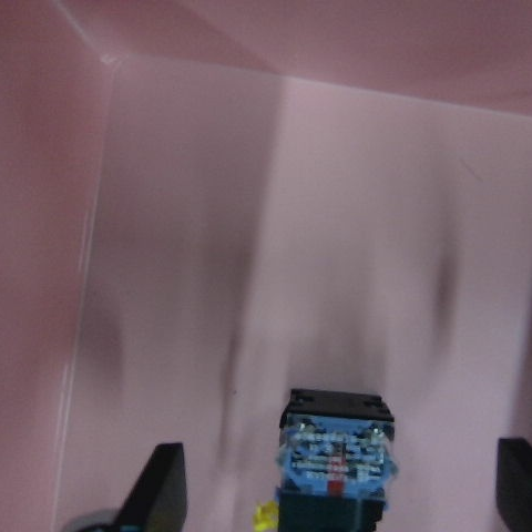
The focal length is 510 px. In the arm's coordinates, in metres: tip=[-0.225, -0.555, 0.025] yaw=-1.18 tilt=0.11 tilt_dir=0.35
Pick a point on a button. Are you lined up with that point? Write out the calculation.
Button: at (336, 459)
Spot straight below the gripper: (337, 452)
Error right in the picture ≈ -0.001 m
Error up in the picture ≈ 0.000 m
Picture right, in the arm's axes = (cos(yaw), sin(yaw)) = (cos(-1.18), sin(-1.18)) = (0.381, -0.925)
Picture up, in the arm's axes = (-sin(yaw), cos(yaw)) = (0.925, 0.381)
Move = error right · picture right + error up · picture up = -0.001 · (0.381, -0.925) + 0.000 · (0.925, 0.381) = (0.000, 0.001) m
New position = tip + move = (-0.225, -0.555) + (0.000, 0.001) = (-0.225, -0.554) m
Length of the move = √(0.000² + 0.001²) = 0.001 m
Lined up (within 0.02 m)? 0.001 < 0.02, so yes
